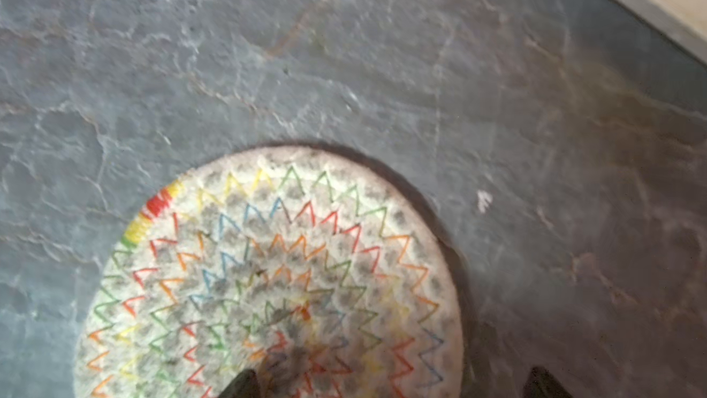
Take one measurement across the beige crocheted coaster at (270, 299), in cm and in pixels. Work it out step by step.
Real size ≈ 10.4 cm
Edges: (83, 330), (464, 330)
Size in pixels = 464 - 83 = 381 px
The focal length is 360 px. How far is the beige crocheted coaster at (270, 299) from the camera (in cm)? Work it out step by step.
Distance = focal length × real size / size in pixels = 360 × 10.4 / 381 = 9.8 cm
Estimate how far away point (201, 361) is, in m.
0.098
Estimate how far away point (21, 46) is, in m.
0.108
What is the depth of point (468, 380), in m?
0.105
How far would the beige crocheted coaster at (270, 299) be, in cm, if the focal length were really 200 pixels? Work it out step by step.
Distance = focal length × real size / size in pixels = 200 × 10.4 / 381 = 5.5 cm
